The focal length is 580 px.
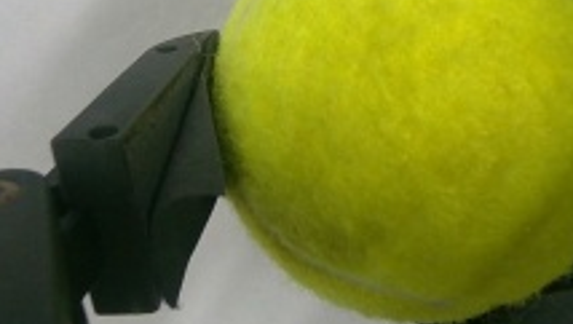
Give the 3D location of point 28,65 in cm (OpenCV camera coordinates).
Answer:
(-6.7, -2.6, 16.5)

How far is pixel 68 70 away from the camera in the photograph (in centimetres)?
16.6

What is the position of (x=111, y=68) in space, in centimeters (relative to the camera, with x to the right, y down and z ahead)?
(-4.7, -2.6, 16.7)

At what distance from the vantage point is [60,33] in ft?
0.536

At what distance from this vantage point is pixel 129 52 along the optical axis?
0.166 m

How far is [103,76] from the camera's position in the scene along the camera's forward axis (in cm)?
16.7

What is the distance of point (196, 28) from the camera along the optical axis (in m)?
0.166

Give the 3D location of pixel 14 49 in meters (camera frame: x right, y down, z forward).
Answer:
(-0.070, -0.030, 0.164)

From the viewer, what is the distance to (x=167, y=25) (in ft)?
0.541

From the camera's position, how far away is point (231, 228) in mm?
182

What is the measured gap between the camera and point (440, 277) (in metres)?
0.090

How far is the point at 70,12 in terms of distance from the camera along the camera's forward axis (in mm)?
162
